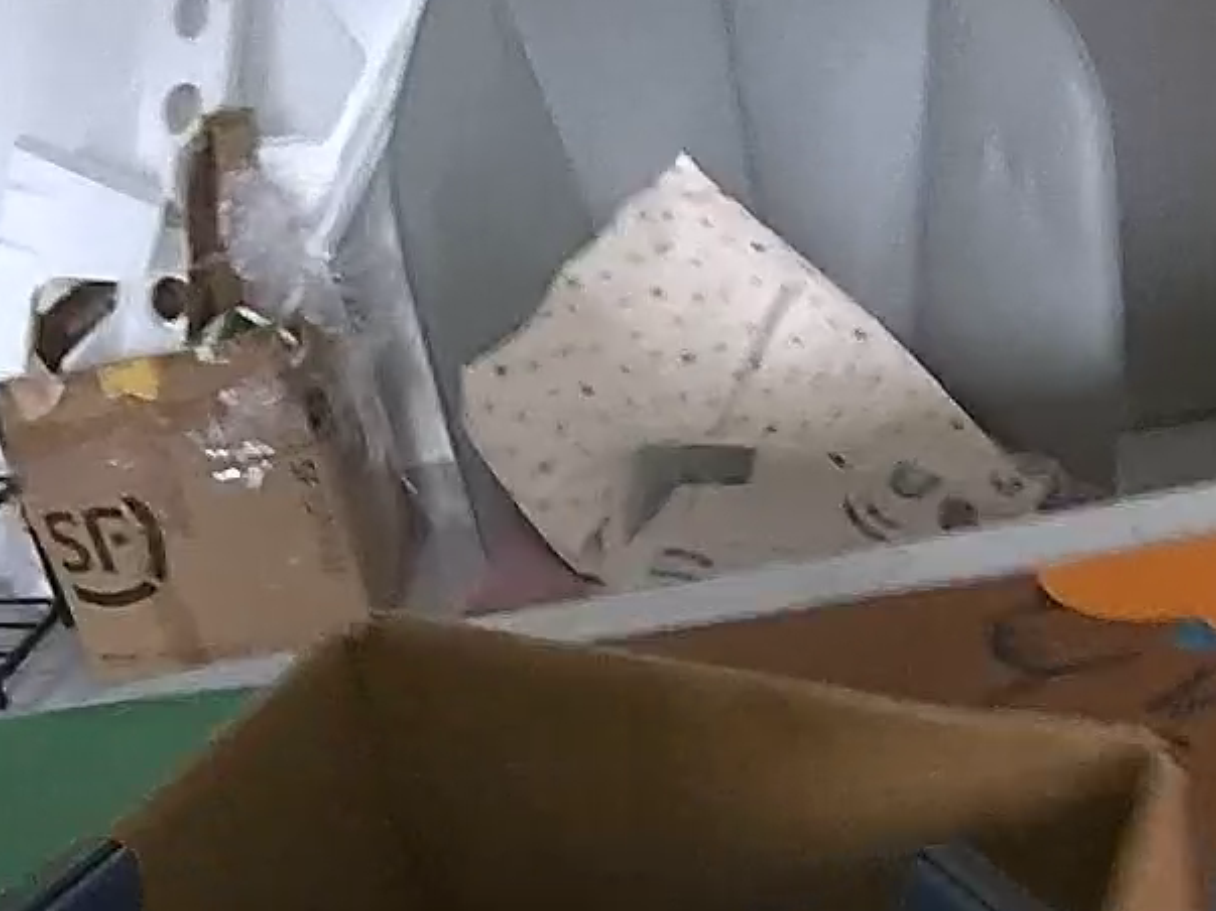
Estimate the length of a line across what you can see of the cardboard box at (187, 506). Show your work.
Physical size ≈ 43.5 cm
Edge pixels: (36, 535), (388, 468)
Apparent size = √((388 − 36)² + (535 − 468)²) = 358 px
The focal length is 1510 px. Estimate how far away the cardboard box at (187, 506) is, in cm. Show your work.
Distance from the camera = focal length × physical size ÷ apparent size = 1510 × 43.5 ÷ 358 = 183.5 cm
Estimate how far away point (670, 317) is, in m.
0.946
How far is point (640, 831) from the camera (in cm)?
26.4
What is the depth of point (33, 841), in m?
0.408
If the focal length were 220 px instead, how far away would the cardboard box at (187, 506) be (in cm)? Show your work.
Distance from the camera = focal length × physical size ÷ apparent size = 220 × 43.5 ÷ 358 = 26.7 cm
